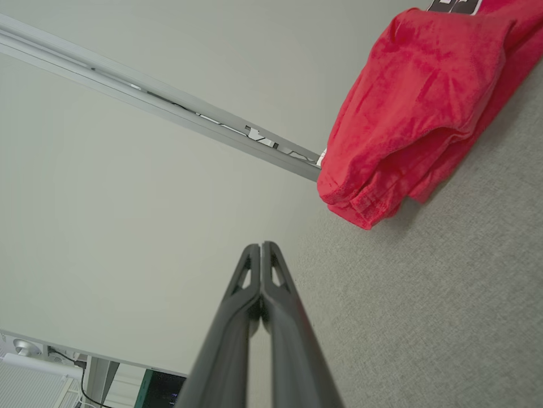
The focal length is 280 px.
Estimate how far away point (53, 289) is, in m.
0.900
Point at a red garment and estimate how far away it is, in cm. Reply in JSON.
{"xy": [451, 61], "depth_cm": 17.3}
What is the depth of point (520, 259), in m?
0.138
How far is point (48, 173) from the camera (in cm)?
67.9
